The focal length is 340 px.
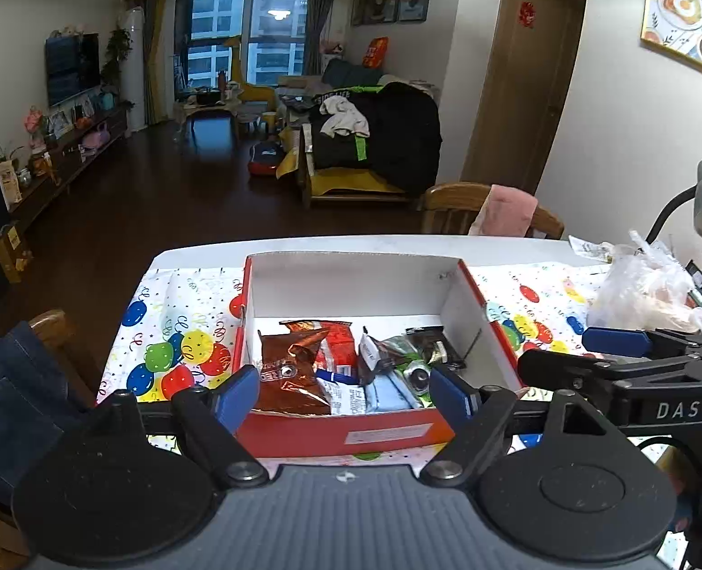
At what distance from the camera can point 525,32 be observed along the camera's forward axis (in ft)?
5.41

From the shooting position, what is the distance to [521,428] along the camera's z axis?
0.286 feet

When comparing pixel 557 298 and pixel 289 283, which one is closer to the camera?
pixel 289 283

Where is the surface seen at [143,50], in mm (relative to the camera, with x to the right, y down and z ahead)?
(-2643, -3030, 2967)

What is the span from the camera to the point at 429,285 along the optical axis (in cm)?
46.8

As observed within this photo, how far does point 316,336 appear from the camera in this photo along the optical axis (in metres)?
0.36

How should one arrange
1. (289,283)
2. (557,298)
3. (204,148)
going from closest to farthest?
1. (289,283)
2. (557,298)
3. (204,148)

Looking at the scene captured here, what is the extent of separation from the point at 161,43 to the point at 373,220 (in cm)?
393.4

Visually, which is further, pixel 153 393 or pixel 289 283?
pixel 289 283

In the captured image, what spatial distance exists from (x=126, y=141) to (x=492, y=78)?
389.1 cm

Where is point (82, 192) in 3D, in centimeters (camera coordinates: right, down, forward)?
(-227.9, -79.8, 215.5)

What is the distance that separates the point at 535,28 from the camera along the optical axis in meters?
1.63

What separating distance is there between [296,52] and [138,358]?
15.963 ft

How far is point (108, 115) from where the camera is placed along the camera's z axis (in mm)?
2698

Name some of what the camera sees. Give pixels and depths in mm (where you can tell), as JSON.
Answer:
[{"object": "red cardboard box", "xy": [349, 434], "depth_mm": 283}, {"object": "red packet", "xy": [337, 345], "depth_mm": 392}, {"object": "crumpled clear plastic bag", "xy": [644, 291]}, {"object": "balloon-print tablecloth", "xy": [181, 350], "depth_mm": 394}, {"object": "pink cloth", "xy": [503, 209], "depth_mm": 895}, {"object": "brown foil packet", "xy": [294, 373], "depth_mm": 303}]

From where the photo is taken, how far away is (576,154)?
39.71 inches

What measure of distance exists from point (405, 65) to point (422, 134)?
3.023ft

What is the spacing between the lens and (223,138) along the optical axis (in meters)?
3.21
